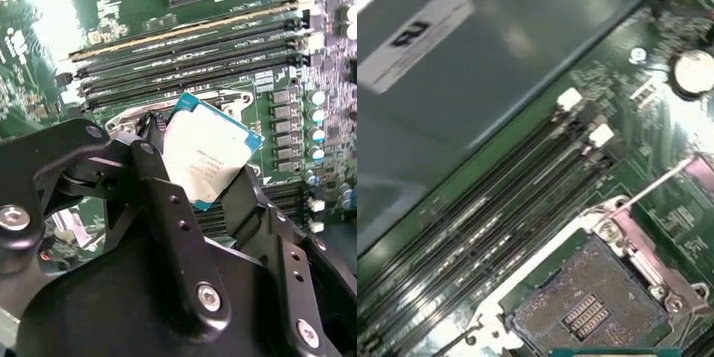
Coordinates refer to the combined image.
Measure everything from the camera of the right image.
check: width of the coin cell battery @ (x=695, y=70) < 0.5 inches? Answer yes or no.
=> No
